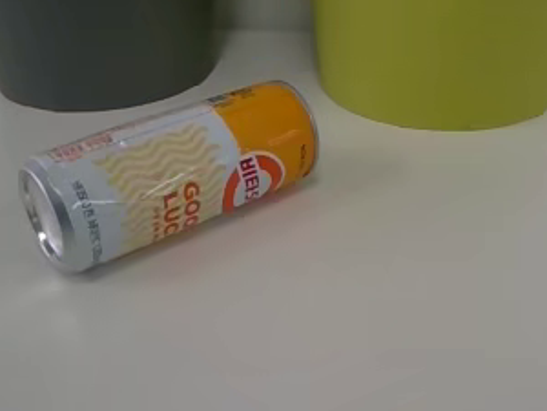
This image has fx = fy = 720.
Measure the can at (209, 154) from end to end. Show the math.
True size ~ 14.0 cm
Endpoints: (31, 224), (311, 114)
Size in the image = sqrt((311 - 31)**2 + (224 - 114)**2) = 301 px
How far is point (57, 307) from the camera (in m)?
0.295
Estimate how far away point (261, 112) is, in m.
0.335
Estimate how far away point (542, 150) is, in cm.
40.1
